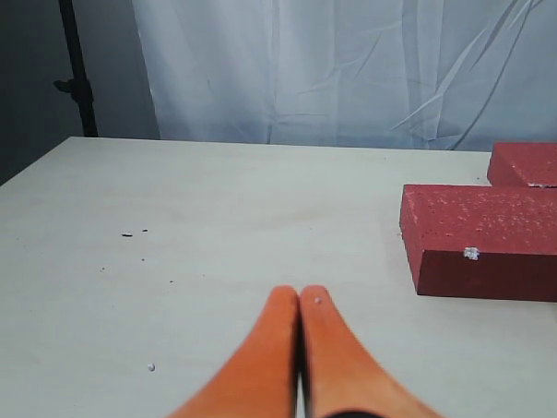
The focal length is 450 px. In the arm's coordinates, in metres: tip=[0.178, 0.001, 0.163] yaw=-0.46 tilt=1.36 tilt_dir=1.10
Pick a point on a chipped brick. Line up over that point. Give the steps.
Chipped brick: pixel (499, 230)
Spot straight below the gripper: below the image
Gap right in the image ≈ 0.186 m
Gap up in the image ≈ 0.241 m
Image right, in the arm's axes = (cos(yaw), sin(yaw)) = (cos(-0.46), sin(-0.46)) = (0.896, -0.444)
Image up, in the arm's axes = (-sin(yaw), cos(yaw)) = (0.444, 0.896)
Move = gap right × image right + gap up × image up = 0.186 × (0.896, -0.444) + 0.241 × (0.444, 0.896) = (0.274, 0.133) m
New position = tip + move = (0.178, 0.001) + (0.274, 0.133) = (0.452, 0.134) m
Length of the move = √(0.274² + 0.133²) = 0.305 m
Lined up before moving (within 0.02 m)? 0.305 ≥ 0.02, so no
